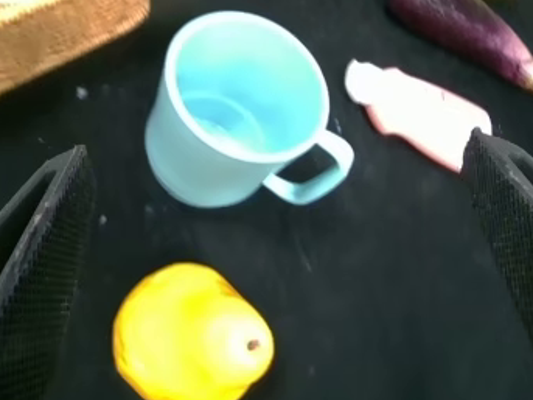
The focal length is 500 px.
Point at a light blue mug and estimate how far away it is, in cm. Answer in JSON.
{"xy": [241, 106], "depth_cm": 30.5}
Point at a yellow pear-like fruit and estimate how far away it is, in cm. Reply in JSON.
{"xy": [193, 340], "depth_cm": 21.4}
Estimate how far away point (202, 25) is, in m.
0.235
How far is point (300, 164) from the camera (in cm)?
34.2
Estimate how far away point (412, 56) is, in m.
0.417
